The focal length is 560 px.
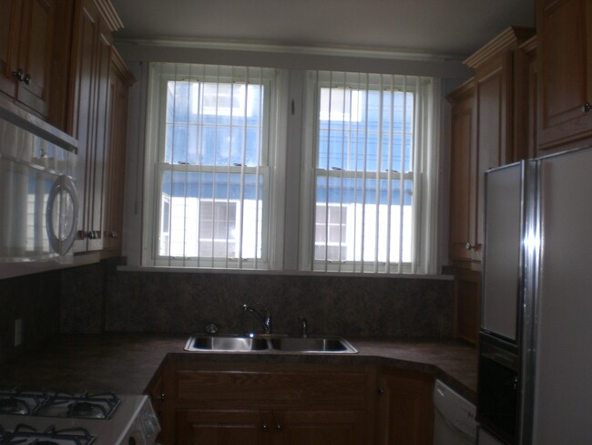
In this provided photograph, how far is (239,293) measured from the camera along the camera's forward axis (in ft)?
10.5

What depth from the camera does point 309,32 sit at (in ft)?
10.1

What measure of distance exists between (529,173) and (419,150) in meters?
1.64

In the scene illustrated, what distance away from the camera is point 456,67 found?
10.9ft

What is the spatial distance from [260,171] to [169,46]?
34.5 inches

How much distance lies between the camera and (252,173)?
3.26 metres

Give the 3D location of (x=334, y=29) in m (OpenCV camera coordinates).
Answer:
(0.21, -1.04, 3.02)

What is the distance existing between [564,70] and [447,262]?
1629 millimetres

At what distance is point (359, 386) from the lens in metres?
2.68

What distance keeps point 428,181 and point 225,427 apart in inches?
70.1

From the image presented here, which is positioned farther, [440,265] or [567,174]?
[440,265]

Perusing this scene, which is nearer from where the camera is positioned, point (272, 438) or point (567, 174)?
point (567, 174)

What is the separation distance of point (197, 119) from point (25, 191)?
6.32ft

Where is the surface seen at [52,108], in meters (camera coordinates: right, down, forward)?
(-0.82, -0.38, 1.88)

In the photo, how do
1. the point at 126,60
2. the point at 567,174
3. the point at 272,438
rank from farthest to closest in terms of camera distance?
the point at 126,60 → the point at 272,438 → the point at 567,174

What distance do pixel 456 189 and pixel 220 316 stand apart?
1526 millimetres

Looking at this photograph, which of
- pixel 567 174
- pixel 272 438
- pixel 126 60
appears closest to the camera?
pixel 567 174

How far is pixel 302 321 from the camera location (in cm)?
316

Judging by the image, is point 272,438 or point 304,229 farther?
point 304,229

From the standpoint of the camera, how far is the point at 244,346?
3.08 m

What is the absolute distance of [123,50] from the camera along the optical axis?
3.18 meters

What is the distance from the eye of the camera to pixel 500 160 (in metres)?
2.53

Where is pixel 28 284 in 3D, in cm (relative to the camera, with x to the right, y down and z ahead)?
(-124, 29, 259)
